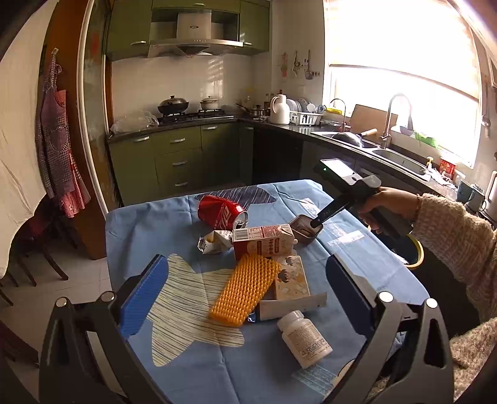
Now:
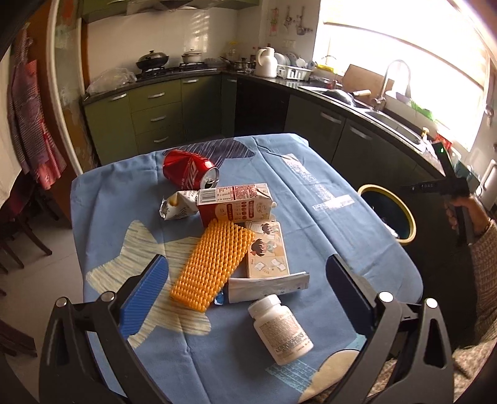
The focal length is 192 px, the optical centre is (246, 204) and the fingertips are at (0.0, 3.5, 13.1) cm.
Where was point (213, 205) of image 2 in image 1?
[246, 242]
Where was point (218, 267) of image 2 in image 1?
[252, 290]
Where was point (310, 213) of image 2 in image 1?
[325, 248]
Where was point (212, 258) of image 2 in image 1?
[246, 283]
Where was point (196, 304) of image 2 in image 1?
[233, 318]
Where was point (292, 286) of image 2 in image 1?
[313, 304]
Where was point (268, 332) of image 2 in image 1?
[294, 338]
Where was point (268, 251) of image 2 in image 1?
[291, 279]
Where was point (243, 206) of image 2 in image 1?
[270, 242]
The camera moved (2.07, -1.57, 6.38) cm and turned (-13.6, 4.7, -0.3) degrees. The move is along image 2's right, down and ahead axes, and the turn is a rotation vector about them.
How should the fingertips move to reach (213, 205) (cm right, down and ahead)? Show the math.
In image 1: (246, 242)
Lens distortion: small
Corrected for the turn = (246, 242) rotated by (13.6, -4.7, 0.3) degrees = (230, 196)
Shift in x = 230 − 213 = 17 px
Pixels from centre = 230 − 246 = -16 px
Depth = (focal length × move right − pixels from centre × move ahead) / shift = (192 × 2.07 − (-16) × 6.38) / 17 = (397.44 − (-102.08)) / 17 = 499.52 / 17 = 29.4 cm
Right of the camera = (x − centre x) × depth / focal length = (213 − 246) × 29.4 / 192 = -5.1 cm
Down from the camera = (y − centre y) × depth / focal length = (205 − 204) × 29.4 / 192 = 0.2 cm
Offset = (right, down, depth) − fingertips = (-5.1, 0.2, 29.4) − (0.0, 3.5, 13.1) = (-5.1, -3.3, 16.3) cm
Between the fingers? no
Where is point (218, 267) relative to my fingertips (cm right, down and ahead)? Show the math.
In image 1: (252, 290)
Lens distortion: too large to triangulate
Estimated depth ≈ 23.3 cm
Right of the camera ≈ -3.6 cm
Down from the camera ≈ 8.1 cm
Offset = (right, down, depth) − fingertips = (-3.6, 8.1, 23.3) − (0.0, 3.5, 13.1) = (-3.6, 4.6, 10.2) cm
Between the fingers? no
